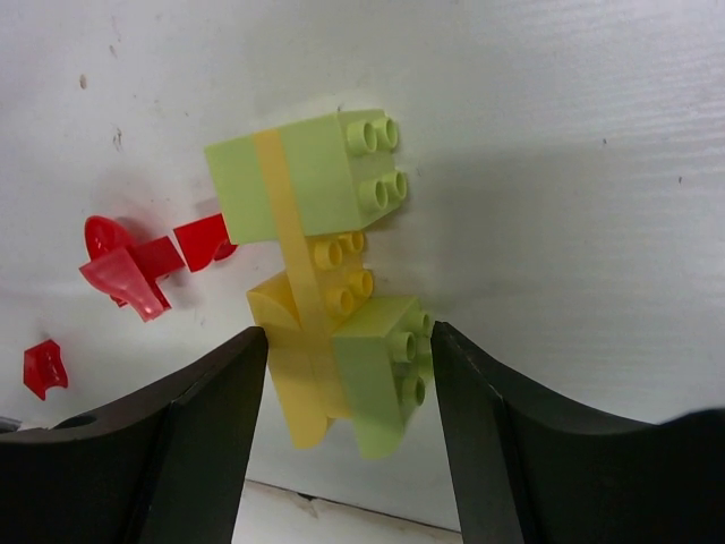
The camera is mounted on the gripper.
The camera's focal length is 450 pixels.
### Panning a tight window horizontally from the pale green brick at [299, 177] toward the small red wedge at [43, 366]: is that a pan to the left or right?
left

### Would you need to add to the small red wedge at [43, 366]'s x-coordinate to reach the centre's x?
yes

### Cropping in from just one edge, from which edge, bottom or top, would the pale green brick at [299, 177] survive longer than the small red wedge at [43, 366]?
bottom

